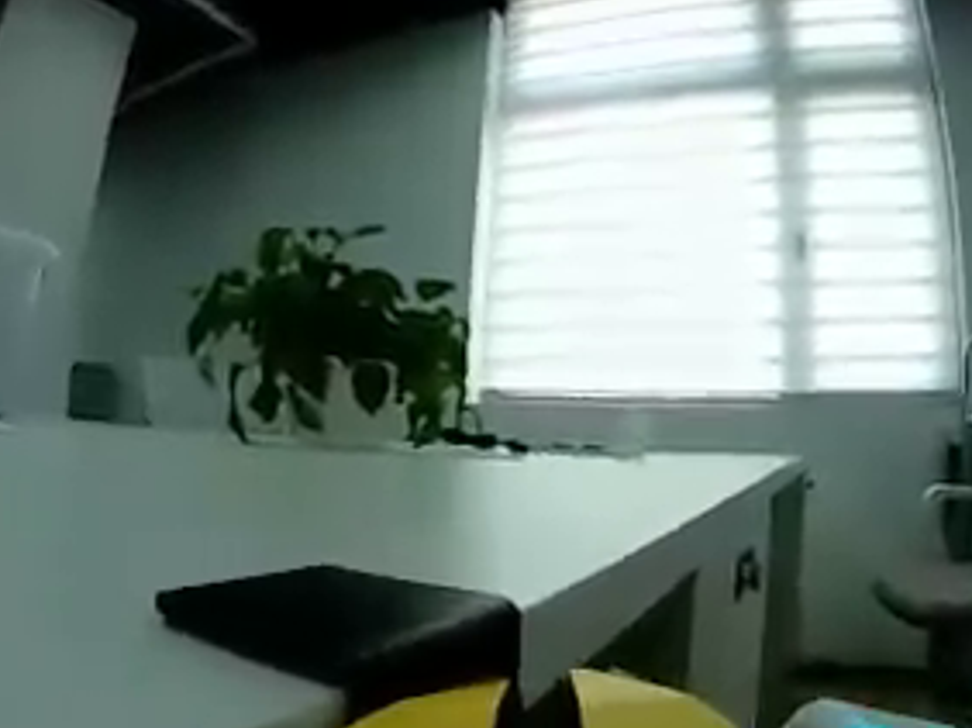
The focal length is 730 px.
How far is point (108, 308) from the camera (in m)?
3.75
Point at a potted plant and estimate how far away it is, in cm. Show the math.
Location: (294, 319)
Edges: (187, 334), (467, 334)
Apparent size = 467 - 187 = 280 px
Real size ~ 40.7 cm
Distance = focal length * real size / apparent size = 730 * 40.7 / 280 = 106.1 cm
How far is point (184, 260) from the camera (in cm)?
353.4
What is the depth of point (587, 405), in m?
2.59
